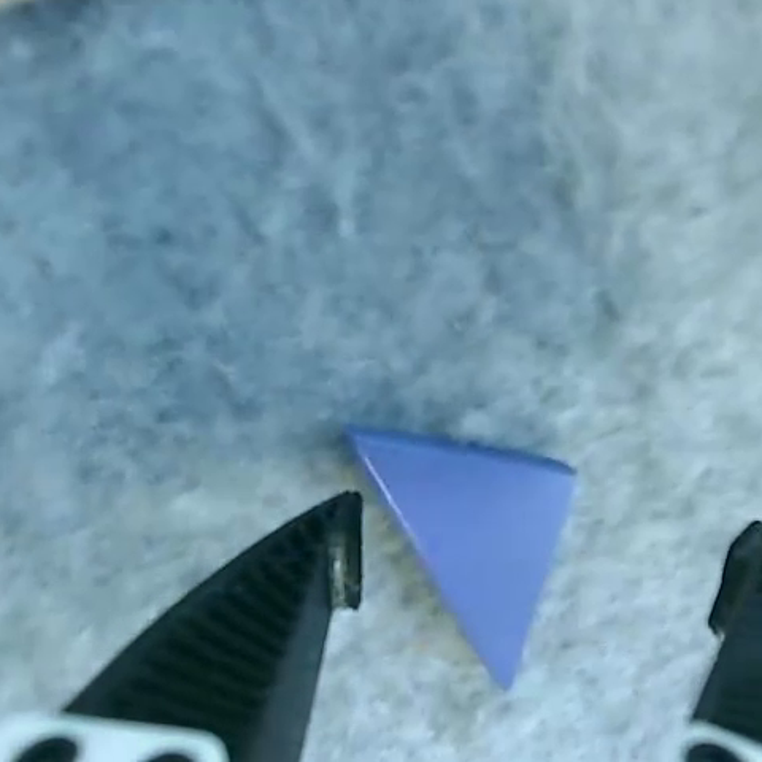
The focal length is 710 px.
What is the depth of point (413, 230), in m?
0.130
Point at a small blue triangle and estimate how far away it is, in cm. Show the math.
Location: (478, 531)
Edges: (422, 561), (573, 472)
Span in the image = sqrt((573 - 422)^2 + (561 - 472)^2) = 175 px
Actual span ≈ 3.4 cm
Depth = focal length * actual span / span in the image = 710 * 3.4 / 175 = 13.8 cm
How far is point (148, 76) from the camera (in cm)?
10.9
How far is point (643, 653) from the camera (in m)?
0.174
